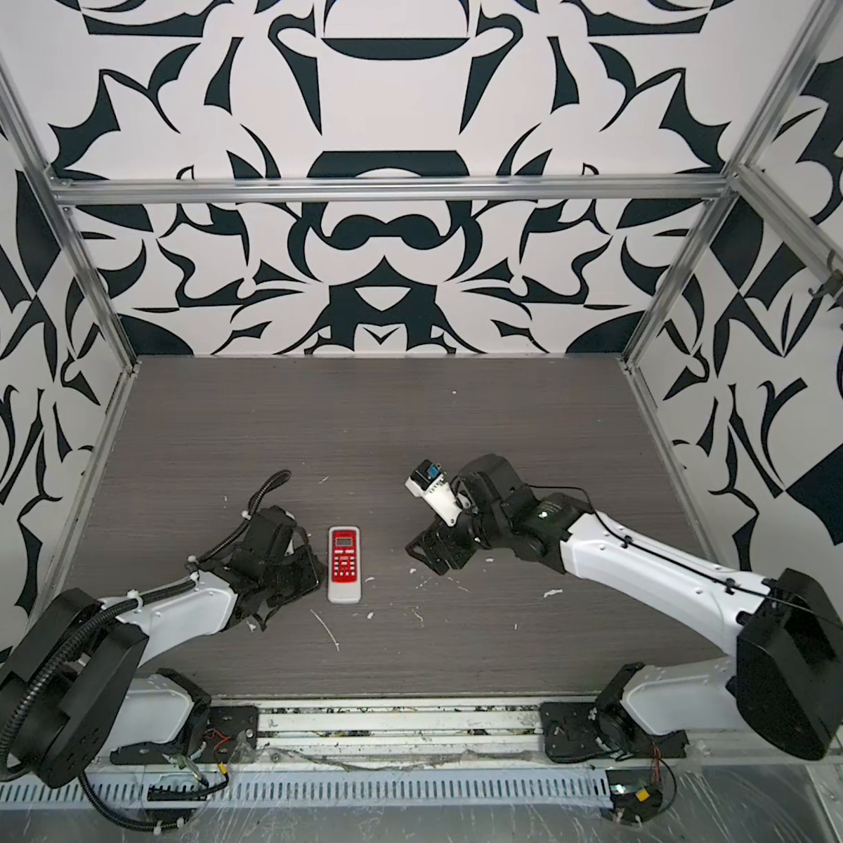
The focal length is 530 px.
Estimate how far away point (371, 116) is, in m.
0.869
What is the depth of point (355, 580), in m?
0.889
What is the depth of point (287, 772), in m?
0.726
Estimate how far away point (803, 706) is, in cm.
41.5
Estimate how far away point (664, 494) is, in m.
1.023
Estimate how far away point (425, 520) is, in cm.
75.9
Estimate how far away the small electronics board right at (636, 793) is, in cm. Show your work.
Opposite edges: (609, 793), (662, 793)
Real span ≈ 6.9 cm
Span in pixels = 662 - 609 = 53 px
Distance = focal length · real span / span in pixels = 530 · 6.9 / 53 = 69.0 cm
